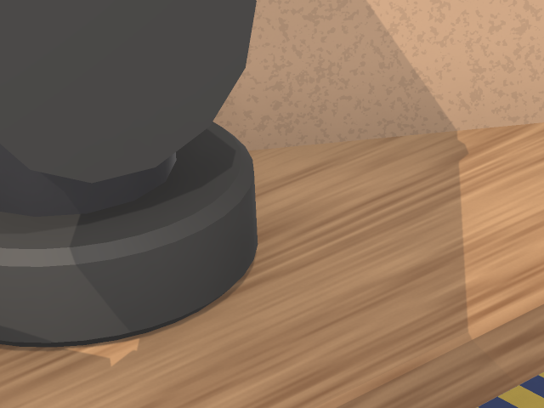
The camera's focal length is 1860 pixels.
estimated depth of pixel x=430, y=347 (centimetres)	58
pixel x=141, y=339 depth (centimetres)	59
which farther pixel x=362, y=378 vs pixel x=526, y=37	pixel x=526, y=37
closer one (pixel x=37, y=74, pixel x=481, y=98)	pixel x=37, y=74
range to pixel x=439, y=5 (centimetres)	70
Euclidean distance pixel x=526, y=37 to pixel x=37, y=74 (centimetres)	23
pixel x=430, y=347 ↔ pixel x=141, y=339 distance (centimetres)	9
3D dist pixel x=439, y=5 to pixel x=481, y=98 (centimetres)	4
